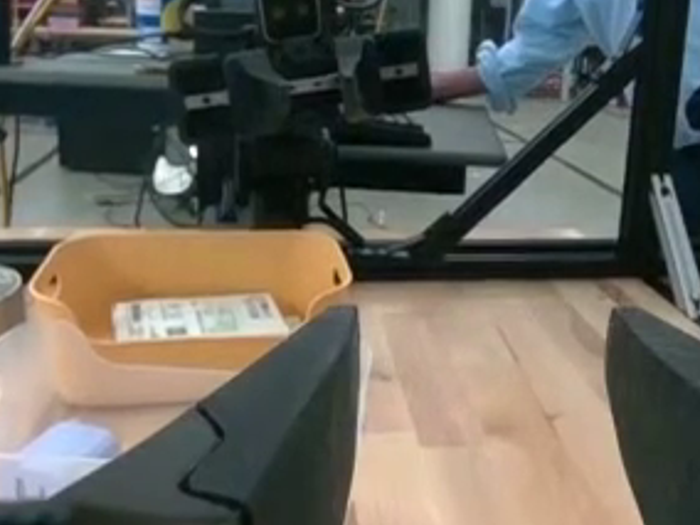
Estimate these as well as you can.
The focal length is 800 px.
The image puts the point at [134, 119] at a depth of 1.137 m.
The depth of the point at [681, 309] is 0.642 m.
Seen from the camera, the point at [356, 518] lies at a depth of 0.355 m.
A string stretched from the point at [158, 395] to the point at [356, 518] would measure 0.138 m.
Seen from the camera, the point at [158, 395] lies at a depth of 0.437 m.
